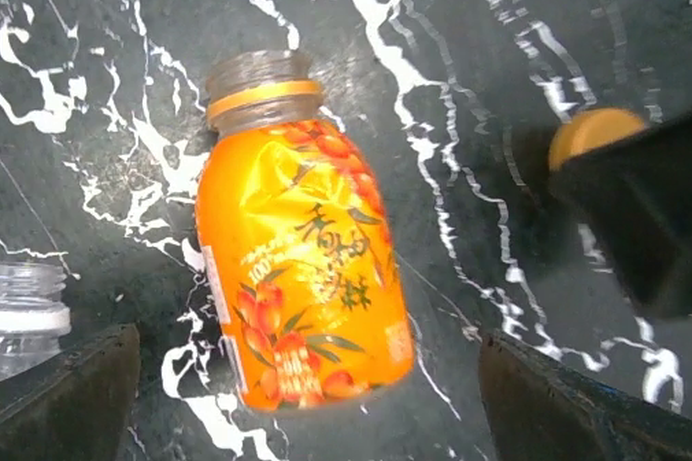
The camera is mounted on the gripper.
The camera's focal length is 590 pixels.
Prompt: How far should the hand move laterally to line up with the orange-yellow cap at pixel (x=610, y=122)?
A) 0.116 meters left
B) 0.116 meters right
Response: B

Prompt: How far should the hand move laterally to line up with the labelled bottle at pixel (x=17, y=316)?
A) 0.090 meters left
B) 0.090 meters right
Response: A

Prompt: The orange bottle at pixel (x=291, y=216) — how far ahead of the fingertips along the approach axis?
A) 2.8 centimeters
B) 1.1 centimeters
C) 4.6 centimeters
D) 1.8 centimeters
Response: C

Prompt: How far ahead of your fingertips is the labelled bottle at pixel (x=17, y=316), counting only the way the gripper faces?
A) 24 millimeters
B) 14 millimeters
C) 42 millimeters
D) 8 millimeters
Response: A

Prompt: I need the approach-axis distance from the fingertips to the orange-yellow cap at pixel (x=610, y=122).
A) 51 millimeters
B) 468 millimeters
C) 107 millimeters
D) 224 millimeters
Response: C

